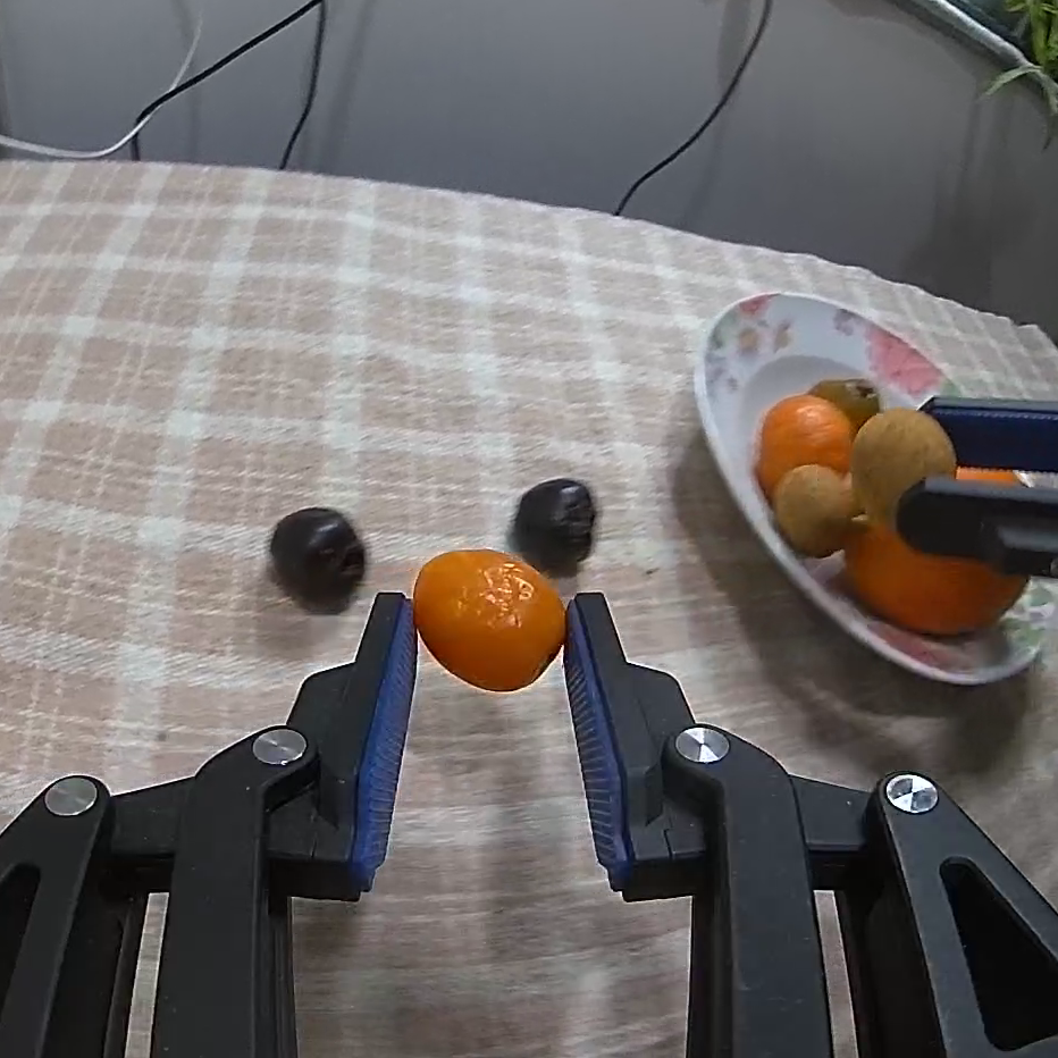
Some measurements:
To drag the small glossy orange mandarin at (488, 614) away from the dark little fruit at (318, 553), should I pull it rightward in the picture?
yes

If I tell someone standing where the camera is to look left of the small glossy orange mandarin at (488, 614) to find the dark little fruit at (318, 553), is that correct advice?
yes

